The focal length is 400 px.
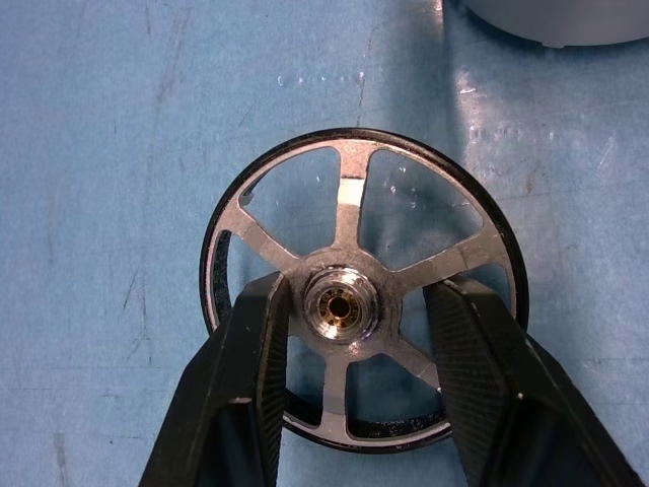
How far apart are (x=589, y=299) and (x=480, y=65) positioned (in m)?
0.079

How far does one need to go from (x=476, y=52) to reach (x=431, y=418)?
11.4 cm

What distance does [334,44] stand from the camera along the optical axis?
14.9cm

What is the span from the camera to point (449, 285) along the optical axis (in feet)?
0.329

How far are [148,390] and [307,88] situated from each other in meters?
0.126

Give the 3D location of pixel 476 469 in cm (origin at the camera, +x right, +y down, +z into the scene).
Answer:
(2.8, 4.1, 7.3)

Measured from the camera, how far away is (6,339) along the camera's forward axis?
0.172 metres

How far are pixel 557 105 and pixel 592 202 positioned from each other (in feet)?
0.104

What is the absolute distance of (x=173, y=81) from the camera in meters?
0.172

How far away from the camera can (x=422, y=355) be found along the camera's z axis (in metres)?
0.106

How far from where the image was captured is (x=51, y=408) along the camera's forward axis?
0.514 ft

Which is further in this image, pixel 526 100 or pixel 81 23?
pixel 81 23

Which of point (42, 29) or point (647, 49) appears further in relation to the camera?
point (42, 29)

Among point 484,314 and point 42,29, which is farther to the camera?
point 42,29

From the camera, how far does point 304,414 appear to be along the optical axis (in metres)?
0.119

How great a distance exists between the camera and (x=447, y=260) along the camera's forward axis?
0.339ft

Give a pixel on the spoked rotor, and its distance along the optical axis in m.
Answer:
[357, 305], 0.100 m

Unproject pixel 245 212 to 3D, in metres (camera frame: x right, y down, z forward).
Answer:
(-0.022, -0.010, 0.112)
